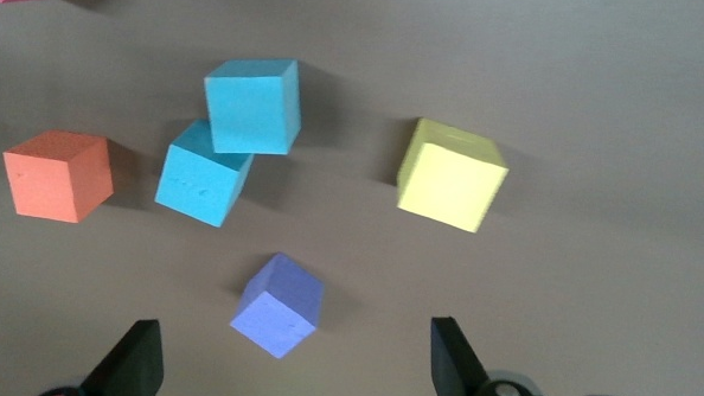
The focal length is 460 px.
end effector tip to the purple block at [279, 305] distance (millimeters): 264
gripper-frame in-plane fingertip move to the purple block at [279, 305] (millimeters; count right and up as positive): [-31, -103]
